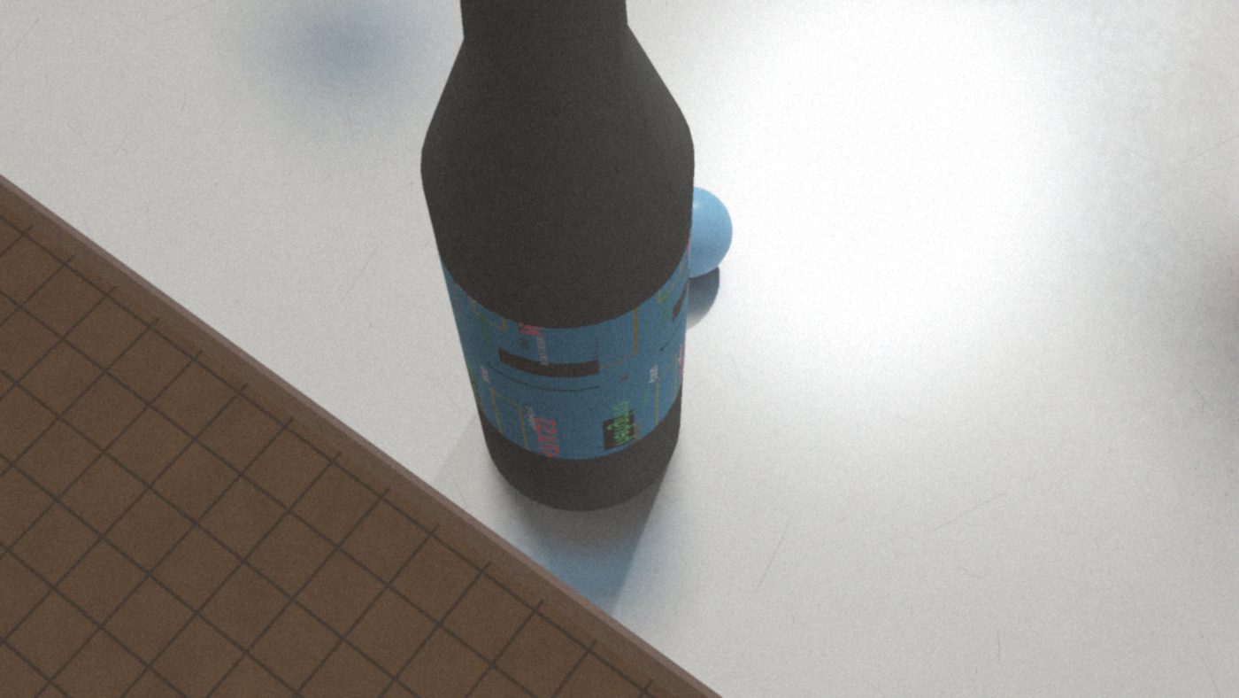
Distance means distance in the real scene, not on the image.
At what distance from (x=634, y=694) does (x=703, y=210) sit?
0.843 meters

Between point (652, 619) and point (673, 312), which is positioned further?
point (652, 619)

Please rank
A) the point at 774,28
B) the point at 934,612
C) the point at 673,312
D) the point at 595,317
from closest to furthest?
the point at 595,317
the point at 673,312
the point at 934,612
the point at 774,28

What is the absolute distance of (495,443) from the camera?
15.99 inches

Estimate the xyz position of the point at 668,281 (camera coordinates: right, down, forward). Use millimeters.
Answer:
(11, -15, 326)

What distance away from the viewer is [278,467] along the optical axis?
131.0 centimetres

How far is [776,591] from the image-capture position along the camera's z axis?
41.1cm

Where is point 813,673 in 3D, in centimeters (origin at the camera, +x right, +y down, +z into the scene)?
(5.4, 9.0, 40.0)

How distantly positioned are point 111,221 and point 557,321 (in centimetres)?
22.0

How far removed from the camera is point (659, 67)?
49.6 centimetres

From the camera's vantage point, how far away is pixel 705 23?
1.656 ft

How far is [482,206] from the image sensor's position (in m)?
0.293

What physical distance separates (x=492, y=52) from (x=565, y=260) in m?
0.052

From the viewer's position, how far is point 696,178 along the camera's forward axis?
1.560 feet

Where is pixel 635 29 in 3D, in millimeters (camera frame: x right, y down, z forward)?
(6, -112, 504)

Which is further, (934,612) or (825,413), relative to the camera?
(825,413)

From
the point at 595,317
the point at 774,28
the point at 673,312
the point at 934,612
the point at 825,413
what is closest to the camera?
the point at 595,317

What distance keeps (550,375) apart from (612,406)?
26 millimetres

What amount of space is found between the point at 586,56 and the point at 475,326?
0.306 ft

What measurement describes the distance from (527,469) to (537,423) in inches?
1.46

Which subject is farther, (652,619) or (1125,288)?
(1125,288)

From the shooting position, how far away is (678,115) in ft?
1.006

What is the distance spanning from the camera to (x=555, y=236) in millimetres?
293
